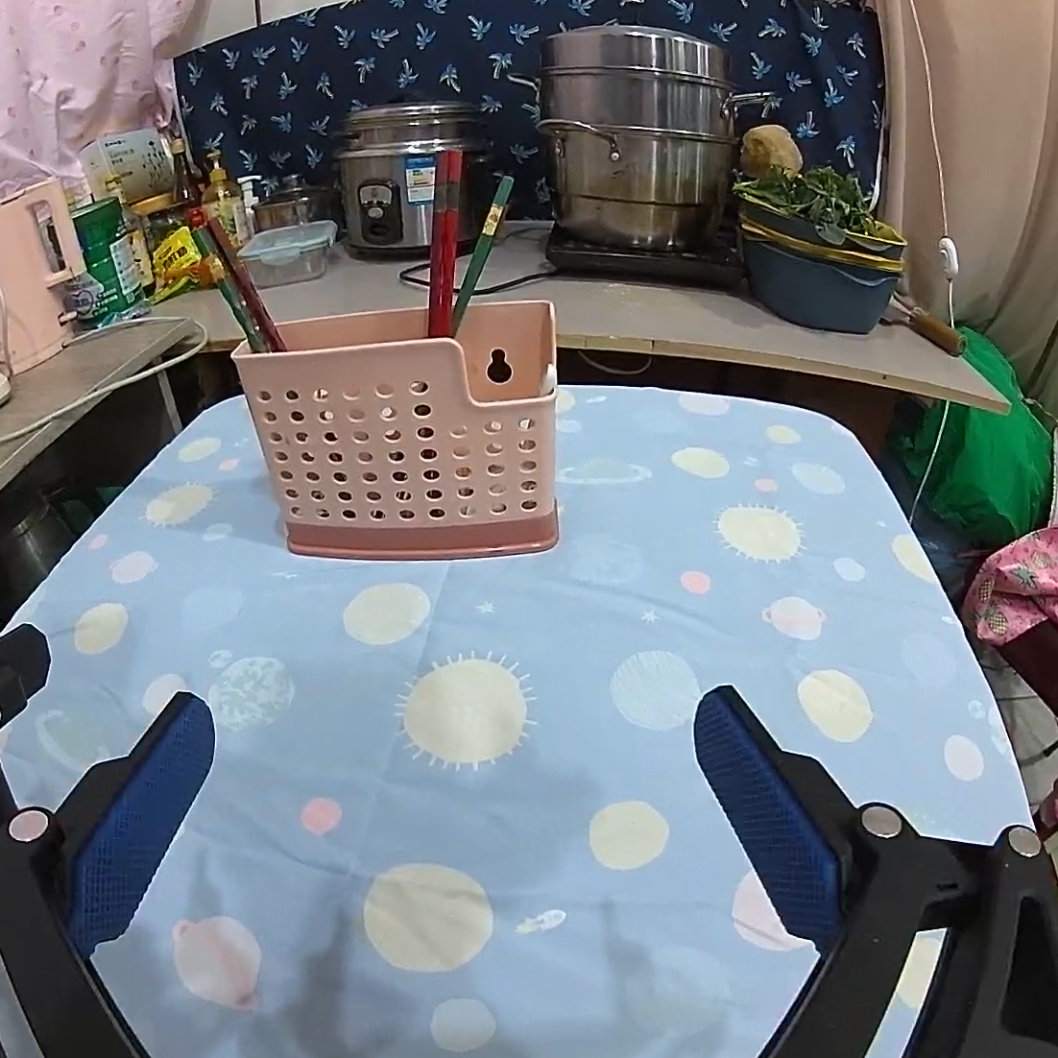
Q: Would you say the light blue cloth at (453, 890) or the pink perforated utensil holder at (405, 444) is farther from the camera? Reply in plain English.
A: I think the pink perforated utensil holder.
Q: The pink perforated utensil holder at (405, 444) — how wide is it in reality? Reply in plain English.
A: I'd put it at 179 mm.
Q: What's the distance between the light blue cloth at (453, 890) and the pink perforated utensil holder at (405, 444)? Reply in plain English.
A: Roughly 237 mm.
